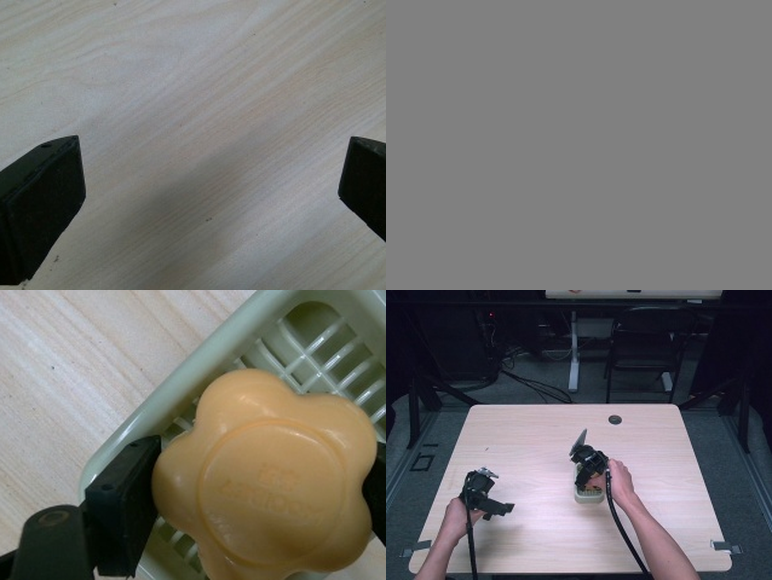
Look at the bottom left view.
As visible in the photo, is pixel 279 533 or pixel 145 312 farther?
pixel 145 312

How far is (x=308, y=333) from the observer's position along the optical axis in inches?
4.14

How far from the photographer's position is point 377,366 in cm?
10.0

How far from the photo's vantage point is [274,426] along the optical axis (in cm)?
6.8

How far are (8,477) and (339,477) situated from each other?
140 millimetres

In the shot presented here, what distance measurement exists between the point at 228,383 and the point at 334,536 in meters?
0.046

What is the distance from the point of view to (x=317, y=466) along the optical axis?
67 mm

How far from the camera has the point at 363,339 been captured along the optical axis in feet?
0.312

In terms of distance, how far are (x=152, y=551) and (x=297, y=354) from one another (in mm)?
90

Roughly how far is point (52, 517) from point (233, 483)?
0.137 ft

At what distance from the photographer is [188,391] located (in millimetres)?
97

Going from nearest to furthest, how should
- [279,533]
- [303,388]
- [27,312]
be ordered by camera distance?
[279,533], [303,388], [27,312]

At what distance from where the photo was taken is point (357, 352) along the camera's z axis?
0.334 feet

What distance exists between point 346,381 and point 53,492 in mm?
134

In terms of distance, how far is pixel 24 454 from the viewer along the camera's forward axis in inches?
5.53

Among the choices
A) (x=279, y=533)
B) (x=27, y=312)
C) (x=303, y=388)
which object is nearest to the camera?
(x=279, y=533)

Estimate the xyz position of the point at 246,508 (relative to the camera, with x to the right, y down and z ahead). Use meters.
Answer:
(0.013, 0.018, 0.071)

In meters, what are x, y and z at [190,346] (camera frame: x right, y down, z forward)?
(-0.001, -0.037, 0.123)

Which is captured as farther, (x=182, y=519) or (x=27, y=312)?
(x=27, y=312)

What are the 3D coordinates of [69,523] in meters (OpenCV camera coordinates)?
(-0.026, 0.019, 0.067)

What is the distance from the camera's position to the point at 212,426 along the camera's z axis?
7.3 centimetres

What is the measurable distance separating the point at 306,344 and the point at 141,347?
0.067 meters
